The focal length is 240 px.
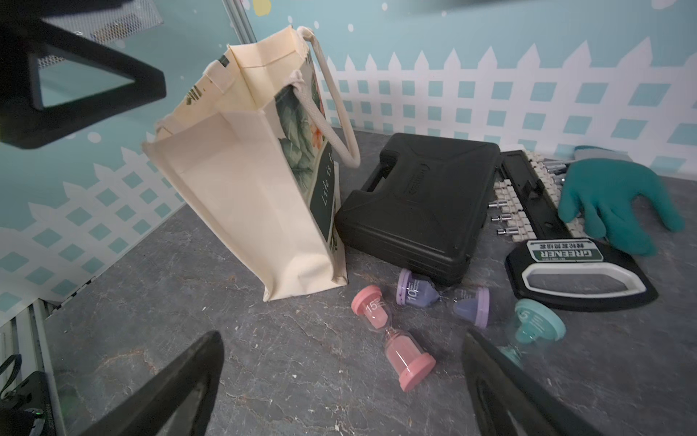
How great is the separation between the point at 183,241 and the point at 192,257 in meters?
0.06

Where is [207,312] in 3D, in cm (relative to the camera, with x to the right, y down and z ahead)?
(-21.8, 15.2, 39.2)

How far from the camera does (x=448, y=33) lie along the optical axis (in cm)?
44.2

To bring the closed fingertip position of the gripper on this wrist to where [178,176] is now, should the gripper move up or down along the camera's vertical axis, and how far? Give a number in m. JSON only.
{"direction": "up", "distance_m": 0.079}

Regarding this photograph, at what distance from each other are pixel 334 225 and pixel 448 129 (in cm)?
36.7

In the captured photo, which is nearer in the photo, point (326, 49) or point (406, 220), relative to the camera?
point (406, 220)

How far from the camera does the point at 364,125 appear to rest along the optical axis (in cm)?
69.2

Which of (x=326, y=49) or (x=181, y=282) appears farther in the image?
(x=326, y=49)

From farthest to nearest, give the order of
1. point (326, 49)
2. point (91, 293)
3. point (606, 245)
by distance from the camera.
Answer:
point (326, 49) → point (91, 293) → point (606, 245)

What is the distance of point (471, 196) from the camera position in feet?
1.10

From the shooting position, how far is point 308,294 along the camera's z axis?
1.204 feet

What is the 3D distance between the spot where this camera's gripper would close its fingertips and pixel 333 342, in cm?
24.4

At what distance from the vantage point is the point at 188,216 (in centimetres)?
58.7

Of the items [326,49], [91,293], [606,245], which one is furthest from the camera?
[326,49]

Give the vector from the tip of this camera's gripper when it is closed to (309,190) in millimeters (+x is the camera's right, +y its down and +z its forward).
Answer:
(-38, -73, 176)

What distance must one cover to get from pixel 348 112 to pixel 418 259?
505 millimetres

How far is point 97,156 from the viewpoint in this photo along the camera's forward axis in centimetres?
53.4

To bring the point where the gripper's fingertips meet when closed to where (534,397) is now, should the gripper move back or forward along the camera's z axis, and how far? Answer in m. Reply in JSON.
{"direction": "back", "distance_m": 0.033}

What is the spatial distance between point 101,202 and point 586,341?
87.8cm

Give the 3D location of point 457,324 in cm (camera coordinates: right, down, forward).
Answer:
(13.9, 12.8, 29.5)

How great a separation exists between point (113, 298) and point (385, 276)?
51.6cm

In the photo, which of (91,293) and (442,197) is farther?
(91,293)

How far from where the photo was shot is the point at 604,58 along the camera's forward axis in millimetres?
350

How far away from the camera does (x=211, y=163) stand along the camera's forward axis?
22.4 centimetres

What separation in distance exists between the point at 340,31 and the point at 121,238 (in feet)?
2.31

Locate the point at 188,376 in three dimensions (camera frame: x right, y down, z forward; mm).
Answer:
(-48, 48, 76)

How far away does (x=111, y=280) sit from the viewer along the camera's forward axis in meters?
0.50
